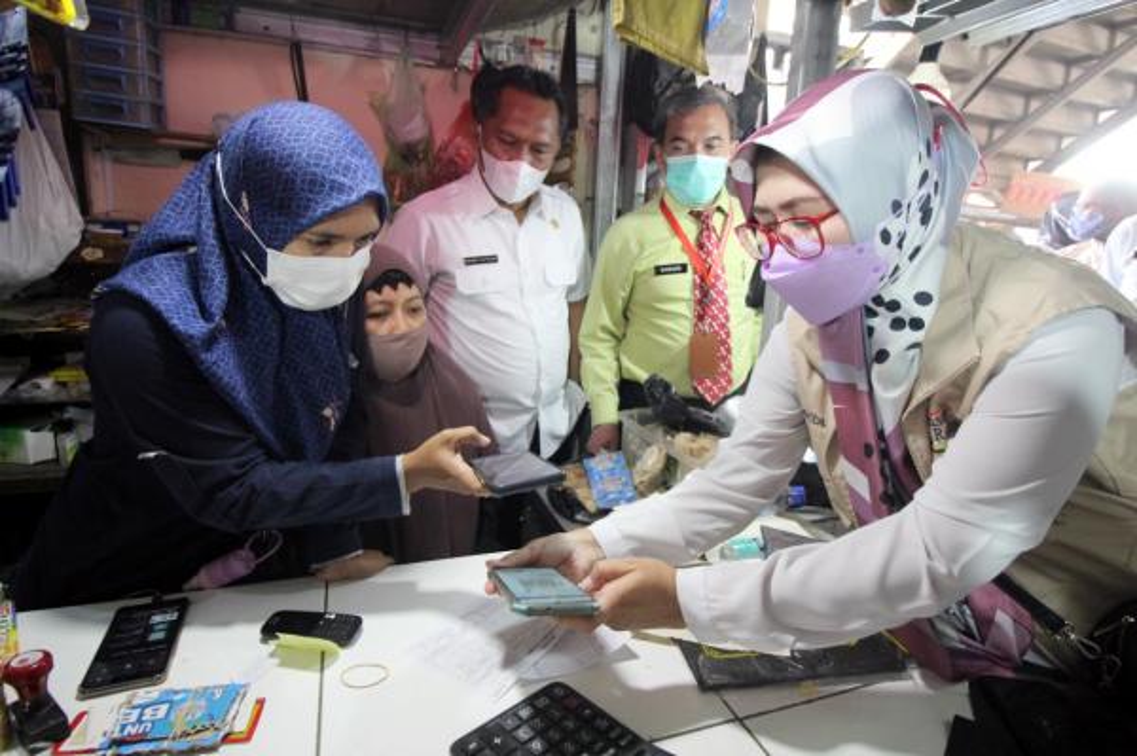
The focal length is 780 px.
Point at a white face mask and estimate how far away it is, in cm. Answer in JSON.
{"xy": [304, 271], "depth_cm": 86.5}
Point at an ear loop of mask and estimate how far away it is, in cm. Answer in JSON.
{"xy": [239, 218], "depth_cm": 85.7}
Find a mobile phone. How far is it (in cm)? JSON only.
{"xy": [135, 648], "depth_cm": 73.6}
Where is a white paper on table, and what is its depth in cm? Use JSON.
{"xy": [510, 648], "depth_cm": 75.8}
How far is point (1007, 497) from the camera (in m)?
0.61
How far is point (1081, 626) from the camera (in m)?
0.68
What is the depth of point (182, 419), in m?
0.79
